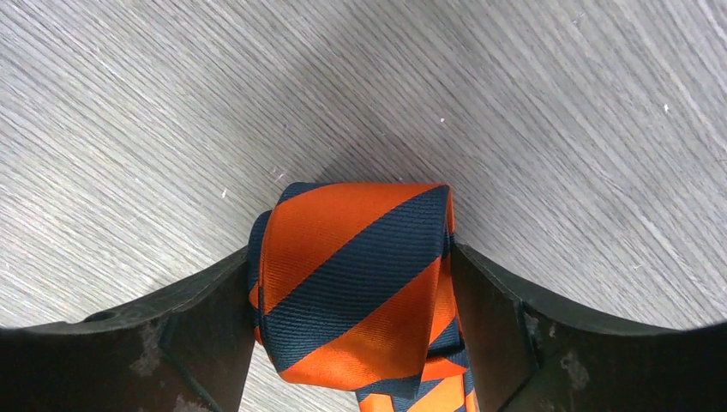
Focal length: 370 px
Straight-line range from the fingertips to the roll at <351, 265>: 47 mm.
